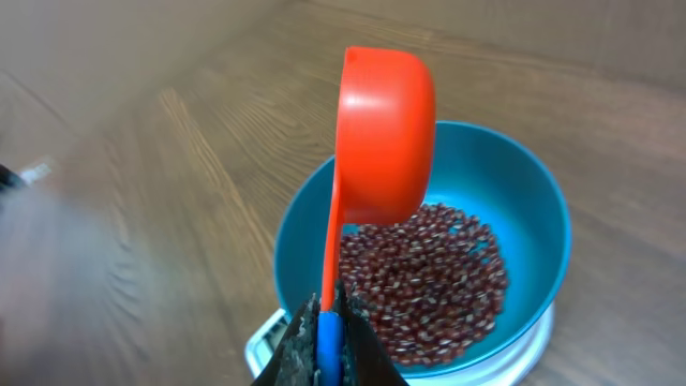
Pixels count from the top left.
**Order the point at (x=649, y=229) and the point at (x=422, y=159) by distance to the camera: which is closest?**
The point at (x=422, y=159)

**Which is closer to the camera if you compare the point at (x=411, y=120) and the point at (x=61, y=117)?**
The point at (x=411, y=120)

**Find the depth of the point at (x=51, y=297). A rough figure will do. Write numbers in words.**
Forty-six centimetres

